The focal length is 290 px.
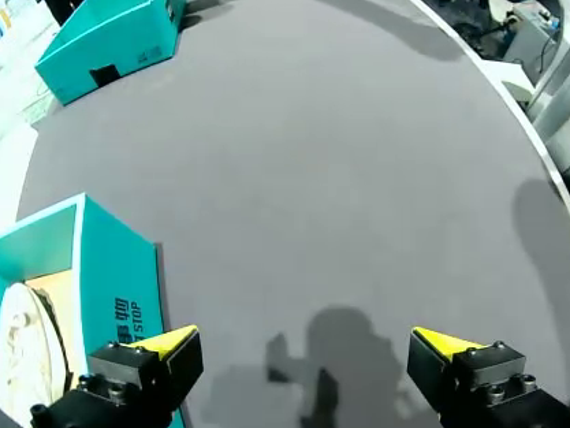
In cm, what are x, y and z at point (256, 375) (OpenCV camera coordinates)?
(-3.4, 16.5, 26.6)

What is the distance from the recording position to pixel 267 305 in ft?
0.97

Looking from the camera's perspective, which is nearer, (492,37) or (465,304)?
(465,304)

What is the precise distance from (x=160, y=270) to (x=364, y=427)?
289mm

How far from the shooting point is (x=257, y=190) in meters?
0.35

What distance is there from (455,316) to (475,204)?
0.15 metres

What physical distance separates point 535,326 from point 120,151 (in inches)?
25.70

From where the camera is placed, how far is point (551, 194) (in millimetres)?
319

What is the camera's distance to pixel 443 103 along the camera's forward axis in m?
0.40

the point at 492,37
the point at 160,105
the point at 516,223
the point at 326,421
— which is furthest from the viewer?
the point at 492,37

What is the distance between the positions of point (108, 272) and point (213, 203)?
162 mm

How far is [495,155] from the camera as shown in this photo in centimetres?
35.3

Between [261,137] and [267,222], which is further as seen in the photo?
[261,137]

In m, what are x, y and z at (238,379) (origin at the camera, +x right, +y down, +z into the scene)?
(-0.053, 0.171, 0.265)

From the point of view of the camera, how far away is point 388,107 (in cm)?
39.8

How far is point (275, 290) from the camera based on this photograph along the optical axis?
11.89 inches

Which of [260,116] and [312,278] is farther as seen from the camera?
[260,116]

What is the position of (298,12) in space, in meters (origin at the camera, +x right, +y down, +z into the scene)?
(0.016, -0.455, 0.540)

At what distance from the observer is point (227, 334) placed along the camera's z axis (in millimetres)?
286

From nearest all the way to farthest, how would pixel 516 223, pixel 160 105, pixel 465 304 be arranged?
pixel 465 304, pixel 516 223, pixel 160 105

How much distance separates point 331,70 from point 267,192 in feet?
0.82

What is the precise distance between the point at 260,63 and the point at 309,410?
51.6 centimetres

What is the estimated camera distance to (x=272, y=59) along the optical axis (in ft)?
1.52
